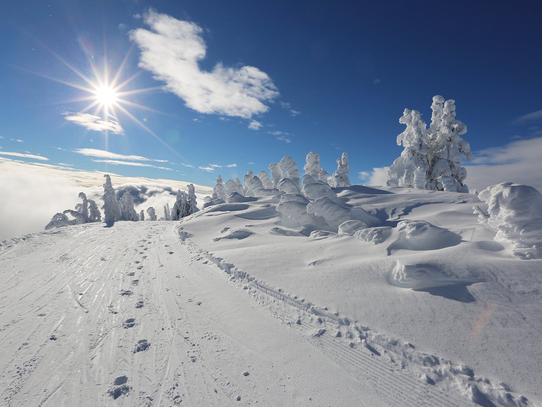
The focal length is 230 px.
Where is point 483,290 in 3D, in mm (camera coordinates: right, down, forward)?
(4150, 1688, 4226)

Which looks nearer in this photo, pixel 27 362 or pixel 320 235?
pixel 27 362

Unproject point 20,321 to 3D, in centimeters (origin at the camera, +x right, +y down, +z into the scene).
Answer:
(-514, 242, 500)

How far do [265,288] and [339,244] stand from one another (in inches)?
136

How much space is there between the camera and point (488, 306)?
392cm

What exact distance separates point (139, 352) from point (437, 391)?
460 cm

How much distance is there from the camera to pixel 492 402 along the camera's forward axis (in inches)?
109

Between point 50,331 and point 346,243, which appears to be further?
point 346,243

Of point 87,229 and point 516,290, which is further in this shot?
point 87,229

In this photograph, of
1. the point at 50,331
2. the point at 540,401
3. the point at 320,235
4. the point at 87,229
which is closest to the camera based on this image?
the point at 540,401

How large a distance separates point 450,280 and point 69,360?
716cm

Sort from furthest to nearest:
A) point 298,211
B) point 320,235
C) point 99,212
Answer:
point 99,212, point 298,211, point 320,235

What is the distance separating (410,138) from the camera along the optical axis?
2446 cm

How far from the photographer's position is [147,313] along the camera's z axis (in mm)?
5240

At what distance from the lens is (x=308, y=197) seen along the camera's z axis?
18.7m

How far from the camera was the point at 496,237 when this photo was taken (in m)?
5.72

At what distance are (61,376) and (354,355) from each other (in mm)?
4468

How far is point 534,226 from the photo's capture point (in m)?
4.89

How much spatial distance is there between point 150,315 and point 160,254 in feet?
18.7

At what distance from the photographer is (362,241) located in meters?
8.01

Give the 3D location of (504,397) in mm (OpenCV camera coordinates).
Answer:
(2962, 2451, 2730)

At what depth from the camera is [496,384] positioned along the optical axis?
2.90 meters

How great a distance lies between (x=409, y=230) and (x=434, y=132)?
78.5ft
